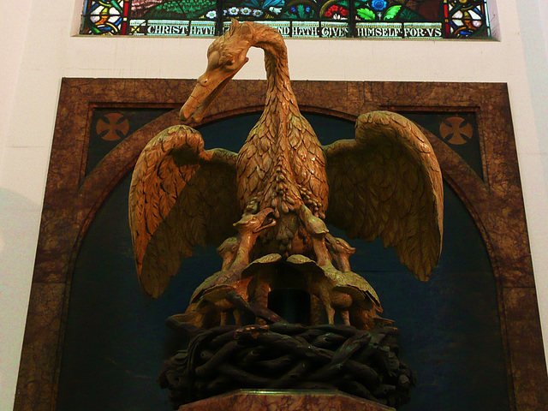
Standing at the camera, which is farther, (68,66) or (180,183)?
(68,66)

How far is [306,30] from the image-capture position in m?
4.02

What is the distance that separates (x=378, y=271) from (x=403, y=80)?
105 cm

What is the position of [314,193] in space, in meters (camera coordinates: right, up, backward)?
(0.16, 0.04, -2.79)

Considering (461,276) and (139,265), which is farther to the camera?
(461,276)

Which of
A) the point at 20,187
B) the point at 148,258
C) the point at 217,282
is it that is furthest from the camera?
the point at 20,187

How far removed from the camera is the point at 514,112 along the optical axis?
3.70 metres

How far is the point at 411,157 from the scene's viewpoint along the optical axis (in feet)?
9.00

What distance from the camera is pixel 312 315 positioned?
2.65 meters

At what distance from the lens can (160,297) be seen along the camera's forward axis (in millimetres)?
3355

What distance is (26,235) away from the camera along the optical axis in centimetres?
344

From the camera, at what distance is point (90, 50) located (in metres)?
3.83

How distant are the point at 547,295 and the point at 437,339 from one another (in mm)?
553

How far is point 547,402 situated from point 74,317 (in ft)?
6.97

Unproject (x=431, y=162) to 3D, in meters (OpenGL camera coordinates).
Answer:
(0.58, 0.16, -2.68)

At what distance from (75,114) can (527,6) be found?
8.10 feet

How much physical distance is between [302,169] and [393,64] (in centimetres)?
130

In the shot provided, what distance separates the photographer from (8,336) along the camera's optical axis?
3.24 meters

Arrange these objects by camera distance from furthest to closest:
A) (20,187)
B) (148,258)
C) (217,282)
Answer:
(20,187) > (148,258) > (217,282)

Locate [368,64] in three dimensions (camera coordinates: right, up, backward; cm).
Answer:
(50, 74, -380)

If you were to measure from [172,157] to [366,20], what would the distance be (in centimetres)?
174

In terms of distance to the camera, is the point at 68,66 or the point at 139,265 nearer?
the point at 139,265

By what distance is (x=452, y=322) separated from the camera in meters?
3.29
